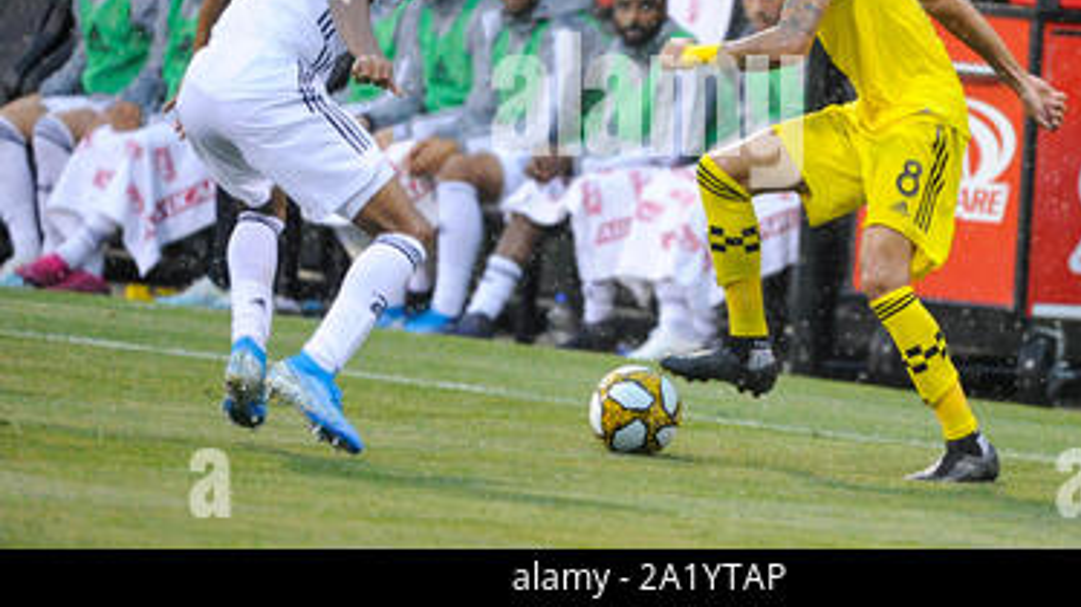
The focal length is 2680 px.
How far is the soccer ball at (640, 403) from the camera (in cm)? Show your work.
Edge pixels: (588, 409), (682, 409)
Real span ≈ 27.9 cm
Span in pixels = 682 - 588 = 94 px
Depth = focal length · real span / span in pixels = 2680 · 27.9 / 94 = 795.4 cm
